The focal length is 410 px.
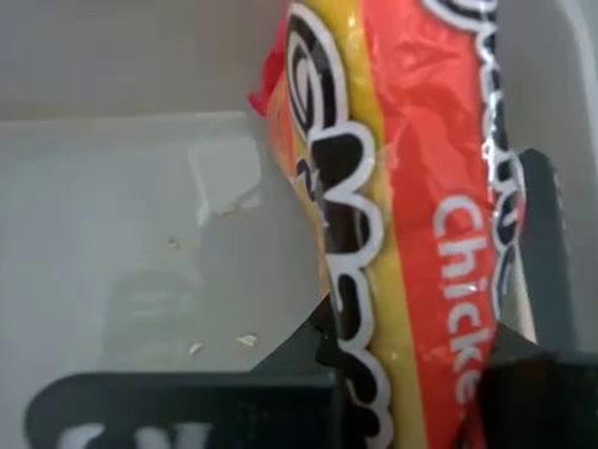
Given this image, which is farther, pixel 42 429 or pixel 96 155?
pixel 96 155

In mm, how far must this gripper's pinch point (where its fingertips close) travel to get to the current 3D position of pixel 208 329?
68

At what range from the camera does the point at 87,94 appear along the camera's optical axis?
0.15m

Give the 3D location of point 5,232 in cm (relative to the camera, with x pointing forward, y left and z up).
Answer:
(14.2, 9.7, -0.3)

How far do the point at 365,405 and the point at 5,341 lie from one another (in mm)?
135

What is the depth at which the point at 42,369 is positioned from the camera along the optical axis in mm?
141

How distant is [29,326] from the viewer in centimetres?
14.2

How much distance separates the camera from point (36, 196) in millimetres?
144

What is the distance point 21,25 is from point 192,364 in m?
0.13

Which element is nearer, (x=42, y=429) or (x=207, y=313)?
(x=42, y=429)

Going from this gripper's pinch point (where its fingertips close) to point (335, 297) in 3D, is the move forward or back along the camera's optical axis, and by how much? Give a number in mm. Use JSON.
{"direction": "back", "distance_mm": 49}

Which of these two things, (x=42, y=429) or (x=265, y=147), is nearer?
(x=42, y=429)

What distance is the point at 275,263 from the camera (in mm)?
153

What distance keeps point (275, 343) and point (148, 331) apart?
0.146 ft

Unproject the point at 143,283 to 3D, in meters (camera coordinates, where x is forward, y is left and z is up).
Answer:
(0.146, 0.054, -0.021)

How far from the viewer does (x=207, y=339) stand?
14.7 cm

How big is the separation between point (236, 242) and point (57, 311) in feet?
0.21

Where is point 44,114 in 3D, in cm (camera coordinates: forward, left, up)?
(14.7, 8.8, 3.8)

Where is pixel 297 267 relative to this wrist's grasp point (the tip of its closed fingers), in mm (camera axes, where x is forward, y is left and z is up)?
(46, 21, 2)

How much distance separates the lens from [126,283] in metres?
0.15

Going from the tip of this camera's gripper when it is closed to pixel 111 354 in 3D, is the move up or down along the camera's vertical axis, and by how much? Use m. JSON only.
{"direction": "down", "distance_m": 0.026}

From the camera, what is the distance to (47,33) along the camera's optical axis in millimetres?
146

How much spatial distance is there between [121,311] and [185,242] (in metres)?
0.03

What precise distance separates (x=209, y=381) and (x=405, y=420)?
0.112ft

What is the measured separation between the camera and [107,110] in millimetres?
149
